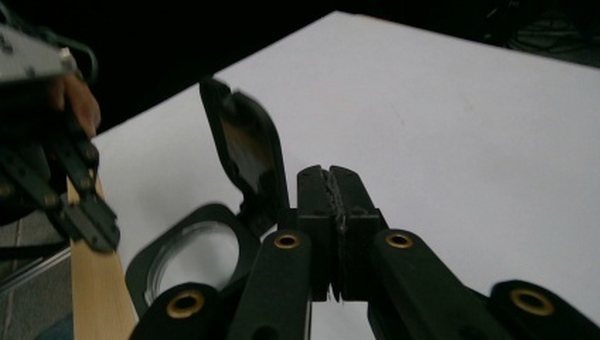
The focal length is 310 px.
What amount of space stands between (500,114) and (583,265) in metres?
0.165

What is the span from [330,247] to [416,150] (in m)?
0.255

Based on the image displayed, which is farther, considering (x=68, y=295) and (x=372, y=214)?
(x=68, y=295)

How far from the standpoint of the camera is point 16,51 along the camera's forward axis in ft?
0.520

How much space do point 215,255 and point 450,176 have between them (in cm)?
21.1

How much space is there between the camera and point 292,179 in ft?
1.043

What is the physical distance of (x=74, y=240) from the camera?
193 mm

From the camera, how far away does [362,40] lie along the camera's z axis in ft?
1.619

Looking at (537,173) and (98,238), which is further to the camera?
(537,173)

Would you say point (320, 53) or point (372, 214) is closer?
point (372, 214)

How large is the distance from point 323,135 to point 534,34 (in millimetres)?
1879

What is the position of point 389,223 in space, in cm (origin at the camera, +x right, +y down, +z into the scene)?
(7.6, 4.5, 25.8)

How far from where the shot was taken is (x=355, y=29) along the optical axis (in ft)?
1.730

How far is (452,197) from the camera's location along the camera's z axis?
10.25 inches

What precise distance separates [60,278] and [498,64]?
1.657m

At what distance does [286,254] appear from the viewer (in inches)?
2.57

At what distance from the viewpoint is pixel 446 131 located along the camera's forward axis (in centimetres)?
31.5

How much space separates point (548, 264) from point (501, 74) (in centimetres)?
24.1

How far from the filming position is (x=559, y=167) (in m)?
0.257

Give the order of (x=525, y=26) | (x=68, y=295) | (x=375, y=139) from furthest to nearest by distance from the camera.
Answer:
(x=525, y=26)
(x=68, y=295)
(x=375, y=139)

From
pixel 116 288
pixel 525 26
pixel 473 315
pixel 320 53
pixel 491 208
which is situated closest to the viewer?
pixel 473 315

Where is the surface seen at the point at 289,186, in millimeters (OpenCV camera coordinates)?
(-10, 17, 312)

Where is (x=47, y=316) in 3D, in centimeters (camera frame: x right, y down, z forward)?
(-97.0, 56.5, 117.7)
